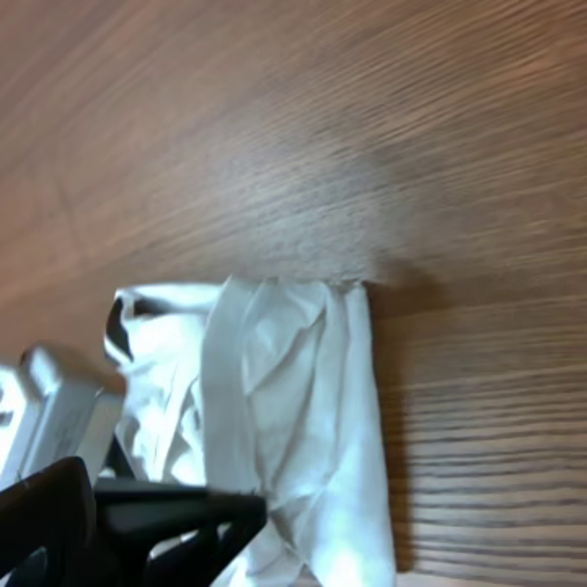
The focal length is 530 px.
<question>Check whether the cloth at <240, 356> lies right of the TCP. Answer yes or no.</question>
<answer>no</answer>
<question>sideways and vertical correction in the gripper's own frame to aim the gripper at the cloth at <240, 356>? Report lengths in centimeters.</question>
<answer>5.7 to the left and 6.3 down</answer>
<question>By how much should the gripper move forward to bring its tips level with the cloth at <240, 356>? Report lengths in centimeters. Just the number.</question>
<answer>14.8</answer>
